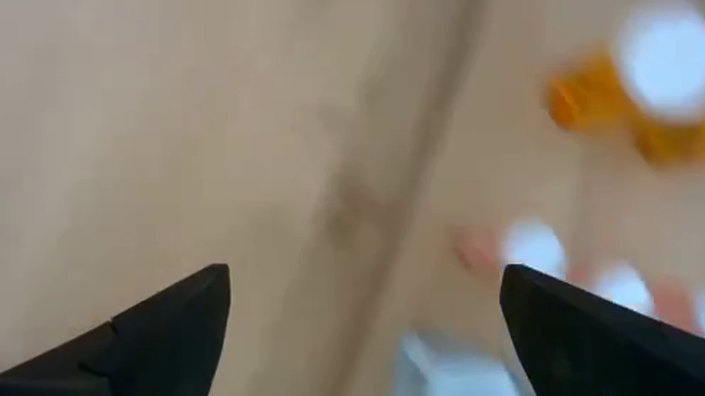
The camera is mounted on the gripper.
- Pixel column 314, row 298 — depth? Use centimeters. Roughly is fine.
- 29 cm.
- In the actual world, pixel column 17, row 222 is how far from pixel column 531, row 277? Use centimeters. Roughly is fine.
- 29 cm.
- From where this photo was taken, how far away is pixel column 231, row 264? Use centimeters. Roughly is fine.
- 28 cm.
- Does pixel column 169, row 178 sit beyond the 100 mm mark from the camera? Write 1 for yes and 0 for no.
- 1
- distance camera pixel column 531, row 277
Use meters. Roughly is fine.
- 0.10 m.
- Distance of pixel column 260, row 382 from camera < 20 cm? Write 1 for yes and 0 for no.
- 0
